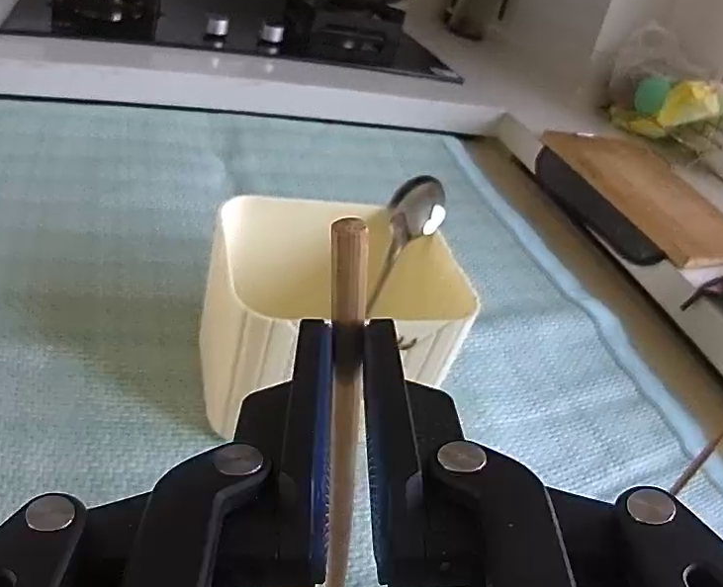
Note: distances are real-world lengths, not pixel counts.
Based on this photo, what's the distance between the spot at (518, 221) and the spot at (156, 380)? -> 52.0 cm.
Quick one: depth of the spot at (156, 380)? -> 43.6 cm.
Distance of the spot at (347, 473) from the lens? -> 14.7 cm.
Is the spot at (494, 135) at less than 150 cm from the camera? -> Yes.
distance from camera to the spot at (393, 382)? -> 10.2 cm.
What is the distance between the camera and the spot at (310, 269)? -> 47.1 cm.
